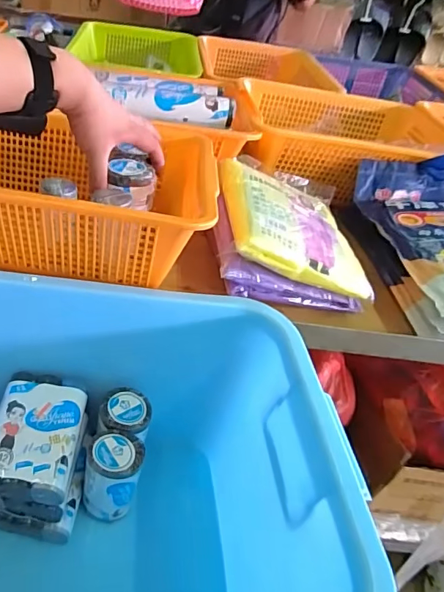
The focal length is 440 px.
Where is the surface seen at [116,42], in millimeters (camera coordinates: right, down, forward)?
(-288, -629, 1110)

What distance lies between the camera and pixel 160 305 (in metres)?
0.490

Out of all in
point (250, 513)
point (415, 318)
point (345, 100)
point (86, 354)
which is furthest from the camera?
point (345, 100)

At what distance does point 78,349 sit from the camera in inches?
20.40

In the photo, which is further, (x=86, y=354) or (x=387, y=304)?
(x=387, y=304)

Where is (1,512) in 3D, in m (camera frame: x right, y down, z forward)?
(-0.254, 0.250, 0.432)

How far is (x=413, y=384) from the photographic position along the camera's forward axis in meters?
0.937

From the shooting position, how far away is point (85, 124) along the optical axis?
45.2 cm

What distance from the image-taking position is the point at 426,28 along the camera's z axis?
2.122 m

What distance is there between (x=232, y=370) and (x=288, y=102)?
2.030 feet

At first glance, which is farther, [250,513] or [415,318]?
[415,318]

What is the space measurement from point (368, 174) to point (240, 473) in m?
0.497

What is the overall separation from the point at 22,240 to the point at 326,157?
19.99 inches

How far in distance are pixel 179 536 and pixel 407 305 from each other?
1.376 ft

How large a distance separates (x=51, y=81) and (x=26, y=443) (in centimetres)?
37.4

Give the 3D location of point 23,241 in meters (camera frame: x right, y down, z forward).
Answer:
(-0.229, -0.060, 0.458)

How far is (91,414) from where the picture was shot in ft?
1.784

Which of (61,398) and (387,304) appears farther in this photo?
(387,304)

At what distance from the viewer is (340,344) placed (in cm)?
56.8

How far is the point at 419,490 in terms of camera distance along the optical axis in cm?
92.6

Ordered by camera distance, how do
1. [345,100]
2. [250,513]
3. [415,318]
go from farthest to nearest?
[345,100] → [415,318] → [250,513]

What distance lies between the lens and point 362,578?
31.5 centimetres

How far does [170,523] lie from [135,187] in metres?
0.440
